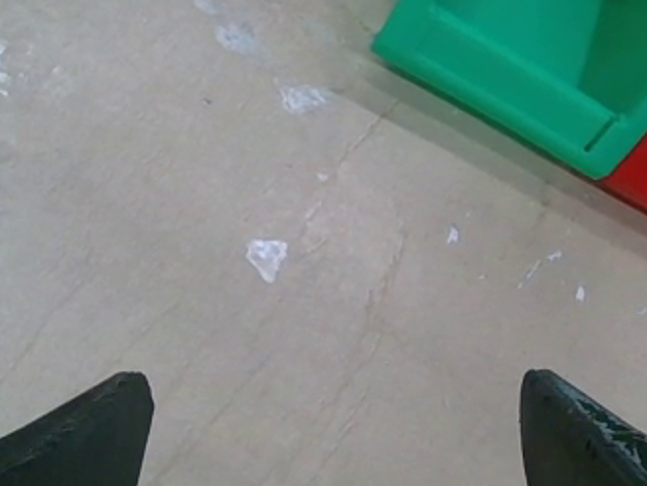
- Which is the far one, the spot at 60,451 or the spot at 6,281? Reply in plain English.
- Checking the spot at 60,451 against the spot at 6,281, the farther from the camera turns out to be the spot at 6,281.
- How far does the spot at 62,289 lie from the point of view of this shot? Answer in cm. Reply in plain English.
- The camera sees the spot at 62,289 at a depth of 27.8 centimeters.
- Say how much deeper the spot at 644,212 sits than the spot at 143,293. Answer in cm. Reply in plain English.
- The extra depth of the spot at 644,212 over the spot at 143,293 is 8.9 centimeters.
